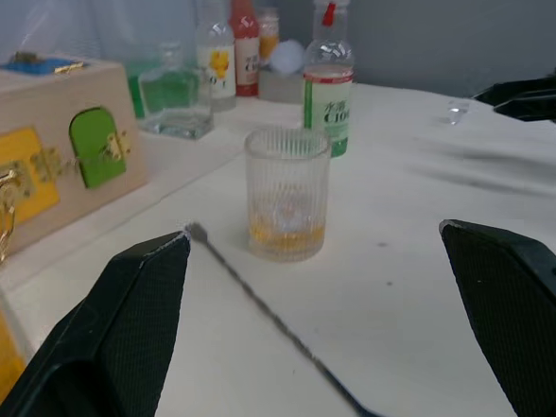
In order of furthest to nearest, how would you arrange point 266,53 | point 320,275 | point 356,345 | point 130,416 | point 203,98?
point 266,53, point 203,98, point 320,275, point 356,345, point 130,416

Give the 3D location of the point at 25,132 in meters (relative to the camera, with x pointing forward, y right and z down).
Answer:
(0.294, -0.201, -0.060)

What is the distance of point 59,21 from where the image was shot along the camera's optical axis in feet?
1.380

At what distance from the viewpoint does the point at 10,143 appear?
28.6 centimetres

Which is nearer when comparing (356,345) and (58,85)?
(356,345)

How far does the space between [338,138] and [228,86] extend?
9.60 inches

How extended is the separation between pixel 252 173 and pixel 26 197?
19.2cm

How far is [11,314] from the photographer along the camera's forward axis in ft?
0.883

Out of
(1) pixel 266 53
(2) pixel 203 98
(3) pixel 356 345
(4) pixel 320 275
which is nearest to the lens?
(3) pixel 356 345

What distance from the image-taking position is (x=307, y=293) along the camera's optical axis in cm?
28.2

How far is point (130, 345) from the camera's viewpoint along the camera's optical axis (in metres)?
0.066

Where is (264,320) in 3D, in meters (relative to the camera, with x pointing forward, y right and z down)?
(0.260, -0.010, 0.077)

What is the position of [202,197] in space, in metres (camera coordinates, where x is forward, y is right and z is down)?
(0.405, -0.081, -0.013)

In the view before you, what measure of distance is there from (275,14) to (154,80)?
33.6cm

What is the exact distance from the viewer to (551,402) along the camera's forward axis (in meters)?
0.062

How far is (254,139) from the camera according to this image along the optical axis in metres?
0.306

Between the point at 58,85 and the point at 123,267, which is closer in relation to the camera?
the point at 123,267

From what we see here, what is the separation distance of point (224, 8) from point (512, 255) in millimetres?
619

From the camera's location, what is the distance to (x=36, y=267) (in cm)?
31.0

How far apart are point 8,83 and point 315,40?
0.304 m

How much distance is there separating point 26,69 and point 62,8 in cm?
14.5

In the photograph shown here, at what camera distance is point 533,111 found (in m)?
0.377

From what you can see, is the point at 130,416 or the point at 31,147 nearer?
the point at 130,416
